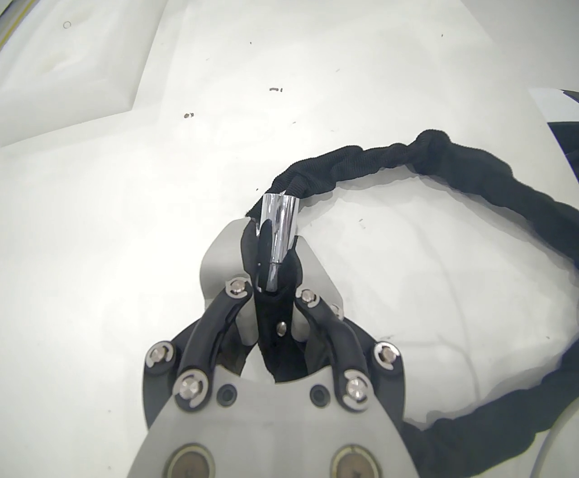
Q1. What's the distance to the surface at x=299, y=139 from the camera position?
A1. ~164mm.

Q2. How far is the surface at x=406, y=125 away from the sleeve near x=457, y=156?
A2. ~53mm.

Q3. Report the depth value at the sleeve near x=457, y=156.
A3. ~119mm.

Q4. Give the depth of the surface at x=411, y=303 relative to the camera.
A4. ~121mm.

